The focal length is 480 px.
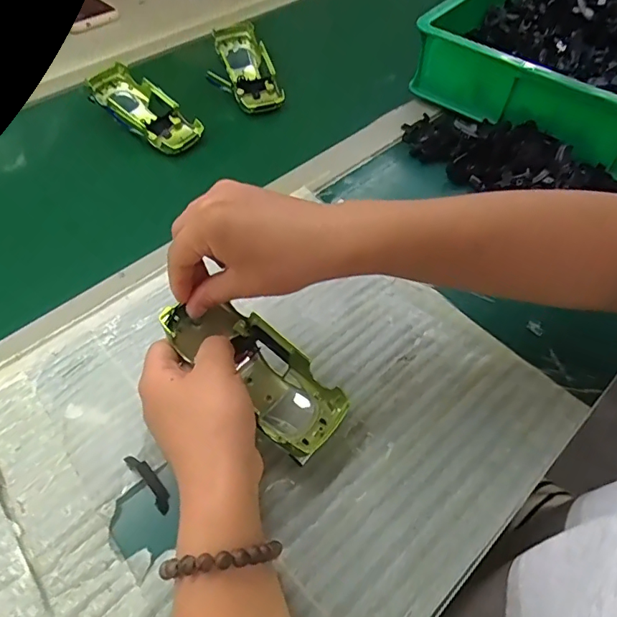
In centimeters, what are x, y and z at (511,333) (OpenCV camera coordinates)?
(16.2, 2.0, 38.4)

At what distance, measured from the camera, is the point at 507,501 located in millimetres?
305

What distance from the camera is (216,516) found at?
0.760 ft

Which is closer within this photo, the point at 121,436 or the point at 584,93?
the point at 121,436

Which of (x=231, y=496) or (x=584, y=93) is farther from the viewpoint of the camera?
(x=584, y=93)

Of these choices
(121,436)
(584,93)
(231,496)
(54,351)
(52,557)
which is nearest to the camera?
(231,496)

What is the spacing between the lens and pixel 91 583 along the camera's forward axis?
27.3 centimetres

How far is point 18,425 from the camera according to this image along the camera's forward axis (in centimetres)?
32.6

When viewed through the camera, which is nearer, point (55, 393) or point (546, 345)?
point (55, 393)

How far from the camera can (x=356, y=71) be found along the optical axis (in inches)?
58.64

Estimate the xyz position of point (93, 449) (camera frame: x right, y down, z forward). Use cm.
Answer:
(-14.0, 9.2, 31.6)

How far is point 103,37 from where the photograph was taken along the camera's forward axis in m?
0.675

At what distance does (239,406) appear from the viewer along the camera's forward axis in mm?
270

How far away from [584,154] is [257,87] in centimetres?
37.2

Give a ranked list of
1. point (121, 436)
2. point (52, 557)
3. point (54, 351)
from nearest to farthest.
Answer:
1. point (52, 557)
2. point (121, 436)
3. point (54, 351)

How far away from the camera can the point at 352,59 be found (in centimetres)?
145.6

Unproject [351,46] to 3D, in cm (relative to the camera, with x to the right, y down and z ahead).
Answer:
(12.7, -76.7, 141.2)

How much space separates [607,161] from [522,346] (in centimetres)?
25.3

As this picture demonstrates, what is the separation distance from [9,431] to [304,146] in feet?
5.358

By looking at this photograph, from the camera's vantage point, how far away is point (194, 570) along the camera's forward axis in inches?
8.56

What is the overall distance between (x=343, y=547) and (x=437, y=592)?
5.8cm

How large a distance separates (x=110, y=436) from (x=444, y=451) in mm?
223

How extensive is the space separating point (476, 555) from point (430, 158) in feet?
1.215
